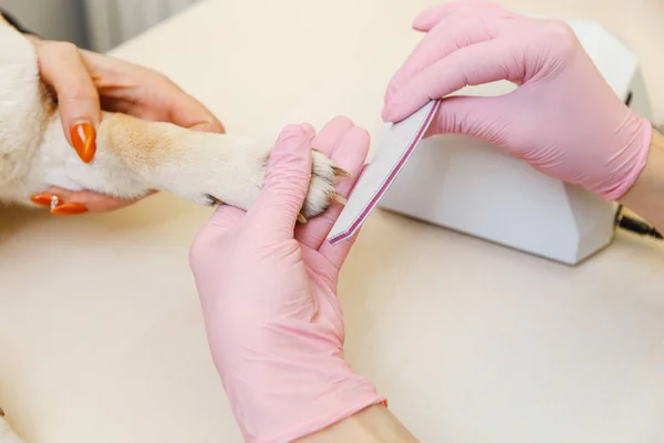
**Ignore everything else; how wide is the white uv nail lamp at pixel (515, 184)?**
18.8 cm

